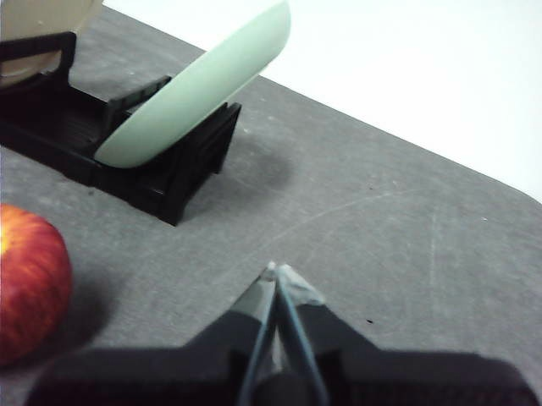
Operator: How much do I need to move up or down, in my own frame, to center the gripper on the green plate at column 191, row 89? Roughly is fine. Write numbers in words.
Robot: Up: five centimetres.
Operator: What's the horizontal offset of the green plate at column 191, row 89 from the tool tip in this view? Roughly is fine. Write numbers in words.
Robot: Left: five centimetres.
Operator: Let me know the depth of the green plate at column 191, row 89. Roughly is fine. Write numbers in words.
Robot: Twenty-three centimetres.
